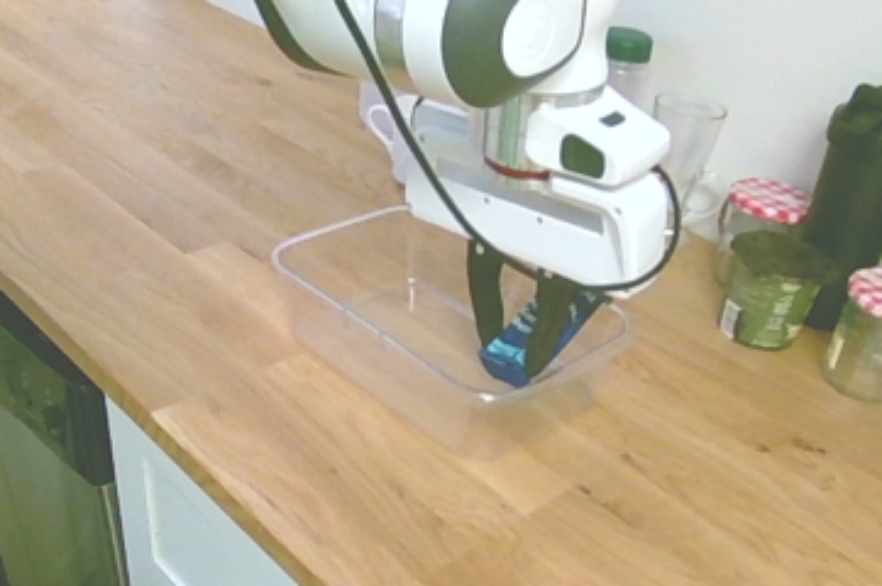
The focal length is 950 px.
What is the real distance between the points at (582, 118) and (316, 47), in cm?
16.5
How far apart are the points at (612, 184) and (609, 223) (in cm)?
3.4
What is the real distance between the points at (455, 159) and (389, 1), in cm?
18.4
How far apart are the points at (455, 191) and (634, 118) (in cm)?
13.7
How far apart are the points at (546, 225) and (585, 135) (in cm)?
7.8
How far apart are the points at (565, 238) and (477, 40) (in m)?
0.181
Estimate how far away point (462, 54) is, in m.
0.481
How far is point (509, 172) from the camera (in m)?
0.620
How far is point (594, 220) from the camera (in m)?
0.611
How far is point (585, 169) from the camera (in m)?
0.578
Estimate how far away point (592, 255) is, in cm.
62.1
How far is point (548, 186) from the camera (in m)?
0.620
